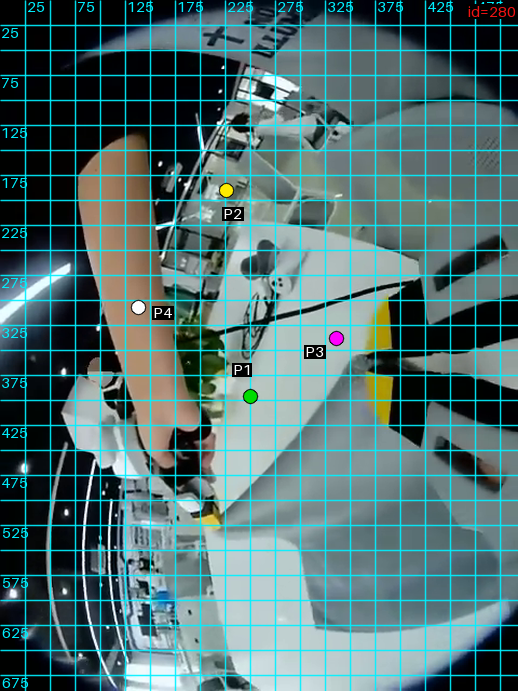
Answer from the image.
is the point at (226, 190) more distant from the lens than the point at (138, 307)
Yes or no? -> yes
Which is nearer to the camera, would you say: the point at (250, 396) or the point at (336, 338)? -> the point at (336, 338)
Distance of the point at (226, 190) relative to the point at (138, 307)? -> 676.4 centimetres
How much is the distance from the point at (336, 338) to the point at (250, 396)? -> 35.7 centimetres
